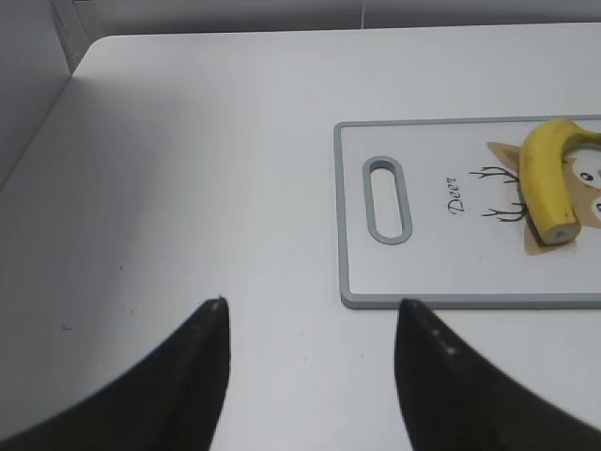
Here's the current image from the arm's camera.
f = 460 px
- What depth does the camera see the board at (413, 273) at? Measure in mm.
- 396 millimeters
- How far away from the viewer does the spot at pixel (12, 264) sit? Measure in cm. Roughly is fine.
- 43 centimeters
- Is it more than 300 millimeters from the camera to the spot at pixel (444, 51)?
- Yes
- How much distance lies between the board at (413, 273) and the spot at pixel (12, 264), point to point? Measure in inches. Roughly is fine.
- 14 inches
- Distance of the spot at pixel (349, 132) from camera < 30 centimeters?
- No
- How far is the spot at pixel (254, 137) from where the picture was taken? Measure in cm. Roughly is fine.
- 53 centimeters
